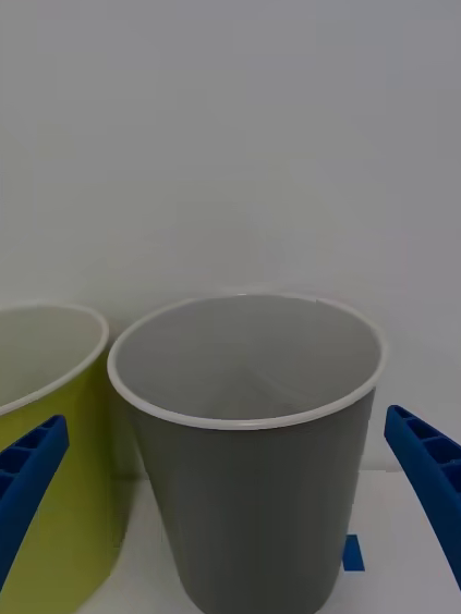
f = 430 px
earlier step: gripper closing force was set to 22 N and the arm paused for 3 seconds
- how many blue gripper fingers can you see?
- there are two blue gripper fingers.
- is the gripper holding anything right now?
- no, the fingers are open and don't seem to be holding anything.
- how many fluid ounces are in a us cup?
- there are 8 us fluid ounces in a us cup.
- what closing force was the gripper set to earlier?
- 22 N
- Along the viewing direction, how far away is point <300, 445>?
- 251 mm
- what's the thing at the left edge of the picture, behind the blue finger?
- a yellow-green bin with a white rim
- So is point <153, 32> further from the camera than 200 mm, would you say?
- Yep
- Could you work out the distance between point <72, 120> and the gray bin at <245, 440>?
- 304 mm
